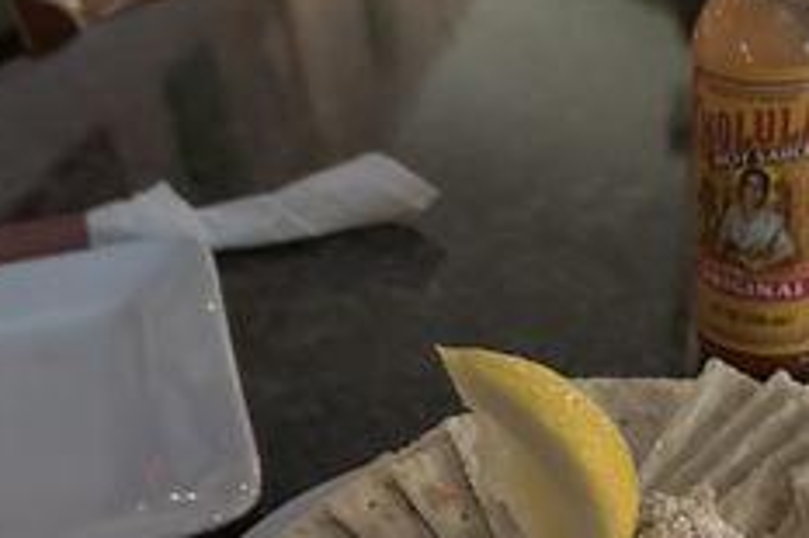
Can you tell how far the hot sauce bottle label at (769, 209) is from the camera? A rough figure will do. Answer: 0.69 m
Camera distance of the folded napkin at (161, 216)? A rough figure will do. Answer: 0.81 m
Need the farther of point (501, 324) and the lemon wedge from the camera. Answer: point (501, 324)
